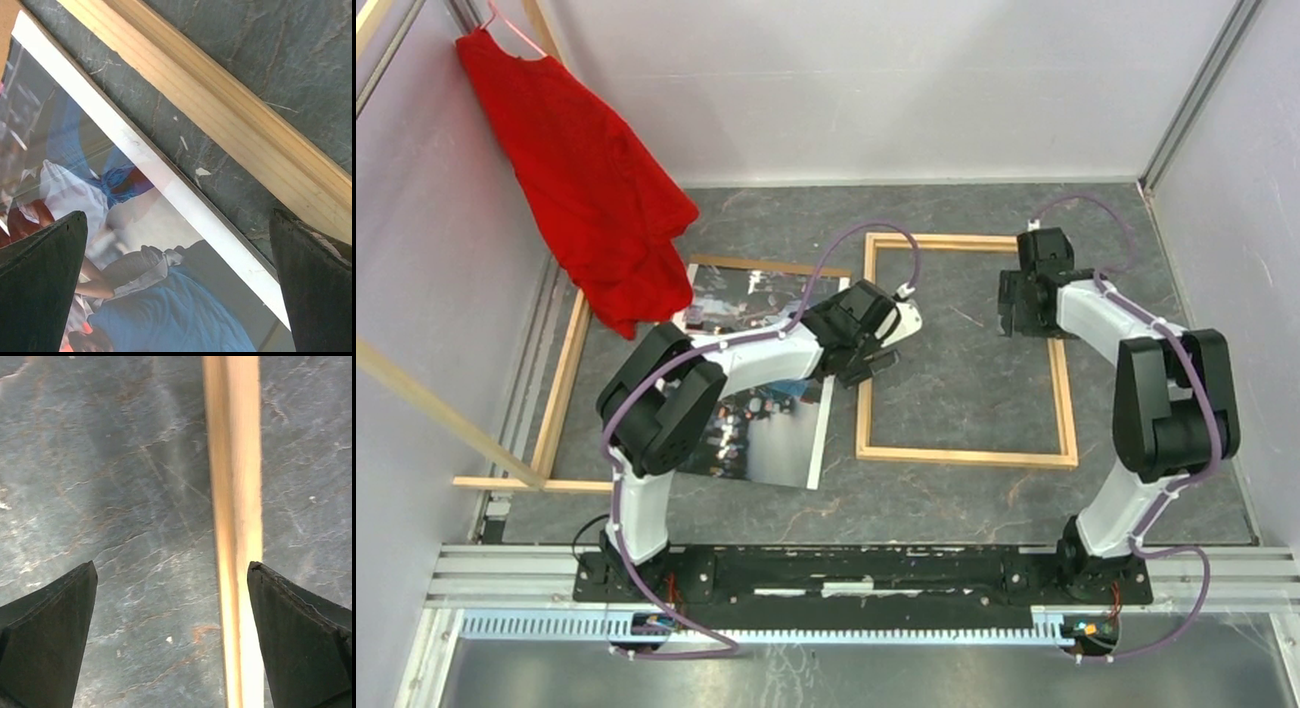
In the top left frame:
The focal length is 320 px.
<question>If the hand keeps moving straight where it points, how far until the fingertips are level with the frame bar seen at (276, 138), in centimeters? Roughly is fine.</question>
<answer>Approx. 2 centimeters.</answer>
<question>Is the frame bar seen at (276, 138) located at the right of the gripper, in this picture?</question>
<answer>yes</answer>
